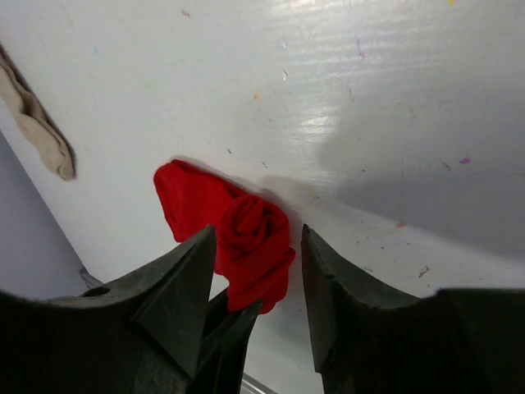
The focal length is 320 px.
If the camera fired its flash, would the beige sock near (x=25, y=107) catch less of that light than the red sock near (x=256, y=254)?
yes
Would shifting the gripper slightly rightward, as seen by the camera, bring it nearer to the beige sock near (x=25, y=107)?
no
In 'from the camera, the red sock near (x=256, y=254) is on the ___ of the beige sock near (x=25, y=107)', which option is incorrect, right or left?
left
